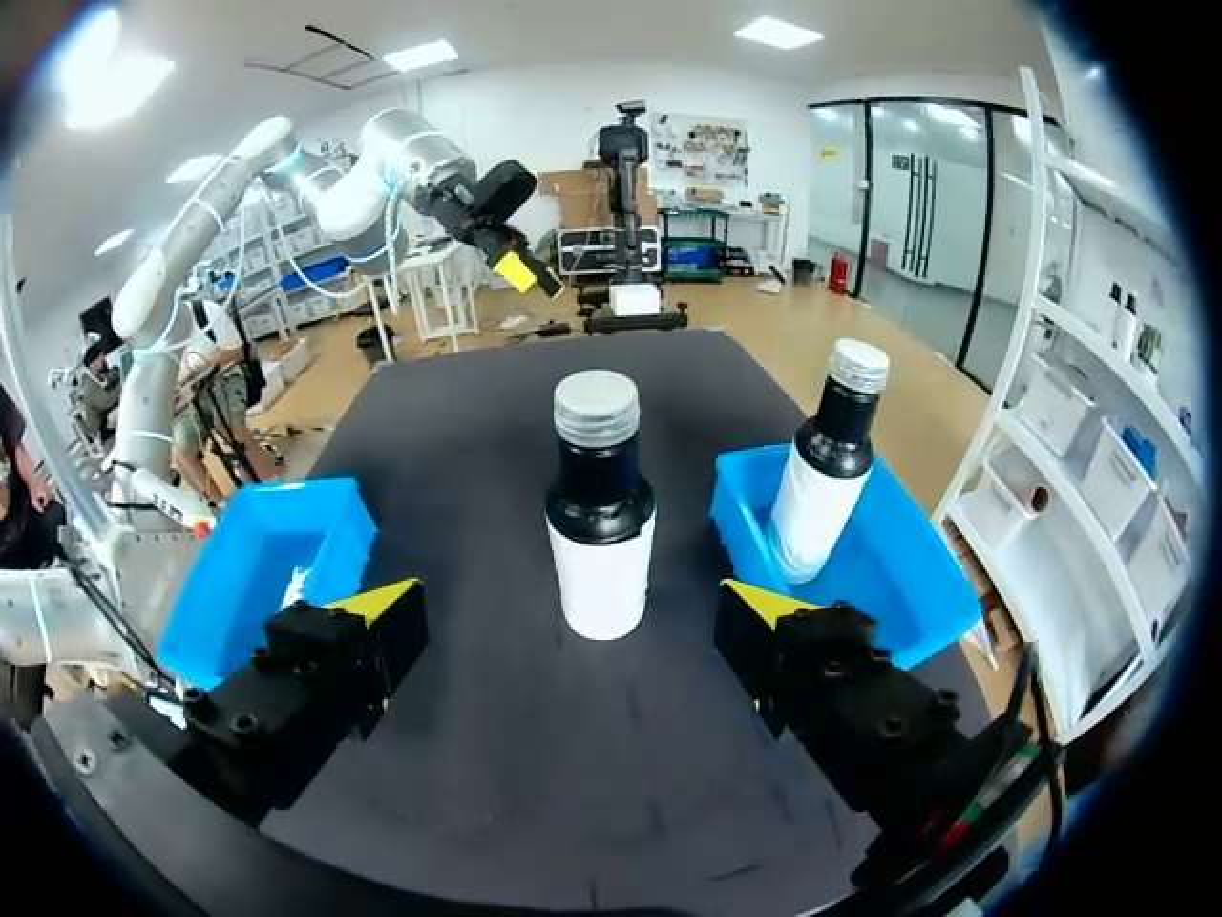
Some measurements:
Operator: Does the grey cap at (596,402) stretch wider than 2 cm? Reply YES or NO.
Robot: YES
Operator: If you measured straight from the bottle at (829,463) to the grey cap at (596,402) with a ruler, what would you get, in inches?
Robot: About 6.5 in, straight-line.
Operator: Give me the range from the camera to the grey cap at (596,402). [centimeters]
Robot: About 18.0 cm.
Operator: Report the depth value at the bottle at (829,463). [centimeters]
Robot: About 23.1 cm.
